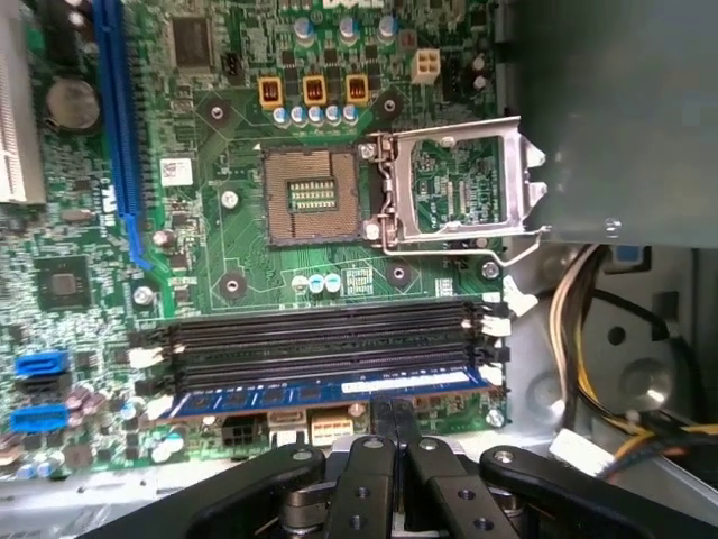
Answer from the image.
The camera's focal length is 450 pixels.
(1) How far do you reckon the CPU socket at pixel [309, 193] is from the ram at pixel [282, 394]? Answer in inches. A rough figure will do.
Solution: Approximately 3 inches.
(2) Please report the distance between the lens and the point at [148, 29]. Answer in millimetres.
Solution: Approximately 185 millimetres.
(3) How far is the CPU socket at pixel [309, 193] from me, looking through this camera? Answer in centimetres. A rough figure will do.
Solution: Approximately 20 centimetres.
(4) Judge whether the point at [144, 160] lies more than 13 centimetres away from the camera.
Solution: Yes.
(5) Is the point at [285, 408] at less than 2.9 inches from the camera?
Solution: No.
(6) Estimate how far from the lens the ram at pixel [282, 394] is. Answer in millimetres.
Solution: Approximately 189 millimetres.
